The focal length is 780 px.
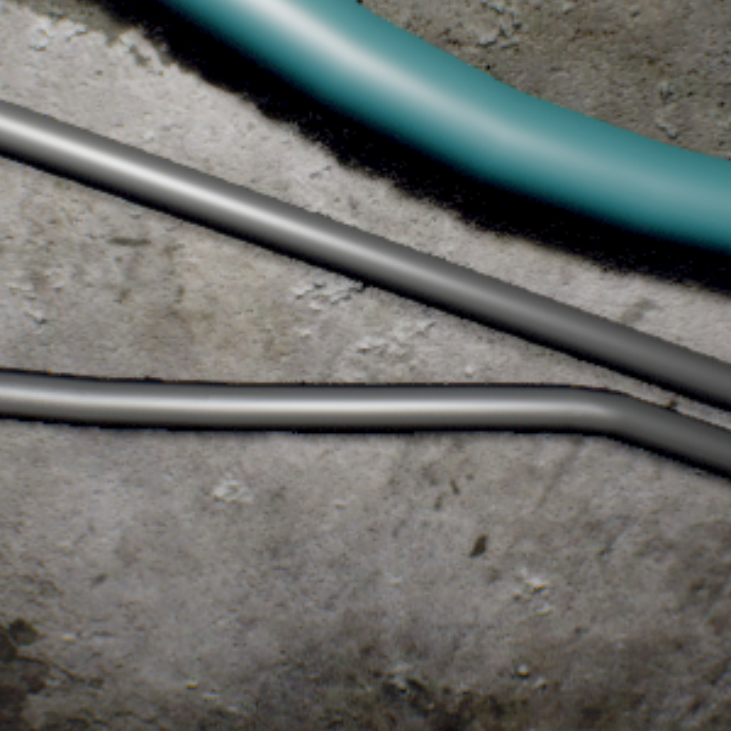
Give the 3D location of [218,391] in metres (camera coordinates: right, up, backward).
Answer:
(-0.20, -0.03, -1.08)

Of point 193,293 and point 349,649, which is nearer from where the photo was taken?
point 193,293

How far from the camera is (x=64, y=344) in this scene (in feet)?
3.80

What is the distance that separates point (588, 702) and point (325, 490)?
0.67m

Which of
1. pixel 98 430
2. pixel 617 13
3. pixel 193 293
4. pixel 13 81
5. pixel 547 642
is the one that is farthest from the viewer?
pixel 547 642

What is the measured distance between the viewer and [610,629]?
144 cm

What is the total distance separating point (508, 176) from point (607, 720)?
1144mm

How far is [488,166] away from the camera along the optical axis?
2.75 feet

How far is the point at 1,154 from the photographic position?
0.93m

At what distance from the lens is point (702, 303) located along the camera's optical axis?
1.10 m

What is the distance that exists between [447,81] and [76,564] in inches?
39.5

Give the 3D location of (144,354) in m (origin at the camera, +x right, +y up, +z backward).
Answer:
(-0.32, 0.02, -1.16)

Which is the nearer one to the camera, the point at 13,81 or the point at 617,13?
the point at 617,13

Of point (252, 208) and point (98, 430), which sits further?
point (98, 430)

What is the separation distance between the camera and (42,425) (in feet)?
4.04

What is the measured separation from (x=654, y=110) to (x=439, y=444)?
588 millimetres

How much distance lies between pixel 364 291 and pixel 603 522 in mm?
570

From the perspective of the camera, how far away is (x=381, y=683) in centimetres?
150

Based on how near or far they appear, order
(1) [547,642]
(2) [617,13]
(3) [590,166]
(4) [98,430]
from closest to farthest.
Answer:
(3) [590,166] → (2) [617,13] → (4) [98,430] → (1) [547,642]

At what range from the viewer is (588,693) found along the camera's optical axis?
1514 mm

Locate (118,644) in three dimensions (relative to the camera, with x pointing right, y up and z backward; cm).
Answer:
(-42, -46, -146)

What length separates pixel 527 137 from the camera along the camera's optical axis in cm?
82

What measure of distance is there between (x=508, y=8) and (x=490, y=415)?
0.53 meters
